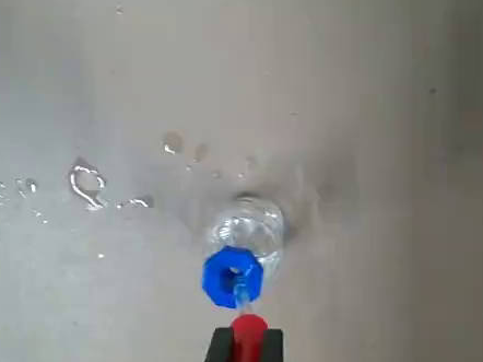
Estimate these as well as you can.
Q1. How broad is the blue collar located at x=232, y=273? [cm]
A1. 3.4

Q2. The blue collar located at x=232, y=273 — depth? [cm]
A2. 24.3

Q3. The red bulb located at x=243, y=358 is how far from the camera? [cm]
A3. 13.9

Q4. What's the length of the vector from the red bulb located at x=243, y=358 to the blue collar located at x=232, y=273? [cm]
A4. 10.6

